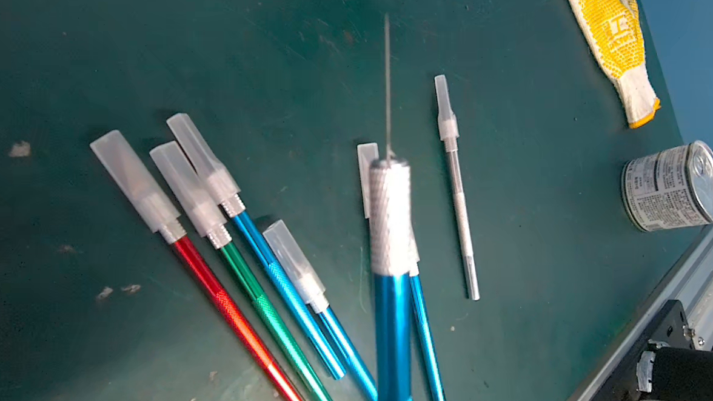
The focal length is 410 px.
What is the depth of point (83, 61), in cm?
16.5
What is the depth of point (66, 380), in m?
0.149
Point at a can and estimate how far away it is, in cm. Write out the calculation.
Position in the image: (672, 183)
Edge pixels: (668, 149), (678, 227)
Apparent size = √((678 - 668)² + (227 - 149)²) = 79 px
Actual size ≈ 7.0 cm
Distance = focal length × actual size / apparent size = 410 × 7.0 / 79 = 36.3 cm
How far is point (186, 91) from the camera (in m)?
0.186
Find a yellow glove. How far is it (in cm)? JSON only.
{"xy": [602, 1], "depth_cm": 41.5}
